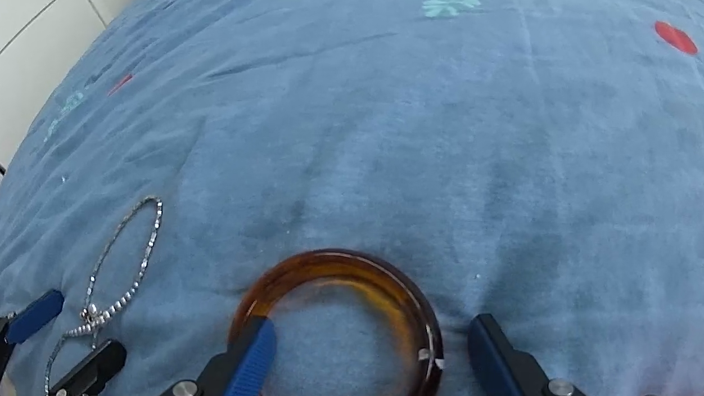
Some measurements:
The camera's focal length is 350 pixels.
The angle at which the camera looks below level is 53°.
